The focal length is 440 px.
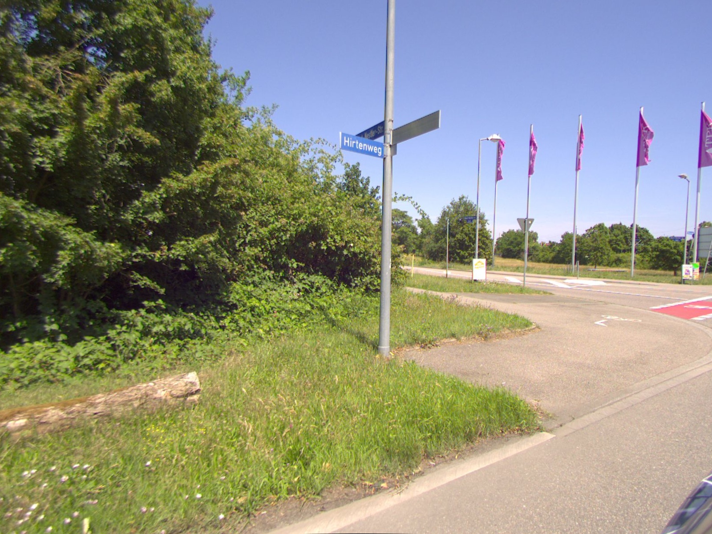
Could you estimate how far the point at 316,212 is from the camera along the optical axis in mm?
11348

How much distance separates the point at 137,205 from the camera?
23.6 feet

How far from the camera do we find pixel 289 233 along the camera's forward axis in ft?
35.2

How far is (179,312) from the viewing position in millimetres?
8562

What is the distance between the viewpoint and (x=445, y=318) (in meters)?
8.37

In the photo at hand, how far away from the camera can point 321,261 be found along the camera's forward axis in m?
12.0

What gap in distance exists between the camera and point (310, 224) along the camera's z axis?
11.3 metres

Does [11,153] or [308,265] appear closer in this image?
[11,153]

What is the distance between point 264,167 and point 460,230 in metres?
66.8

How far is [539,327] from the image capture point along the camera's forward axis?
28.2ft

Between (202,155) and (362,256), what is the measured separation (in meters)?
5.11

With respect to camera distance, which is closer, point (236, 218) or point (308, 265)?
point (236, 218)

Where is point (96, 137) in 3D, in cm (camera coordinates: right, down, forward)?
(-367, -176, 627)

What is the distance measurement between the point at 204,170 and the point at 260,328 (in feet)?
8.88

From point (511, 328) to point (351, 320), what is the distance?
9.63ft

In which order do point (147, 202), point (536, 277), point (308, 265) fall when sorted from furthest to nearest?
point (536, 277) > point (308, 265) > point (147, 202)

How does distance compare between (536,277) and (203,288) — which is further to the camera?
(536,277)

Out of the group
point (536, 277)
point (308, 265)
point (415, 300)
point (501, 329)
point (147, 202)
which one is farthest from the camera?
point (536, 277)

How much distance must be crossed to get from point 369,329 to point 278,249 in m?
4.69

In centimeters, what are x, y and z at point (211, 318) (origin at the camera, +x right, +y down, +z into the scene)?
(-274, 95, 843)

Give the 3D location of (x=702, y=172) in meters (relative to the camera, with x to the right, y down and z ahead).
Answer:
(24.21, -6.36, 30.49)

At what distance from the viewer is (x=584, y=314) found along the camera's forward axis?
429 inches

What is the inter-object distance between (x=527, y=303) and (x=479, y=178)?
26.2ft
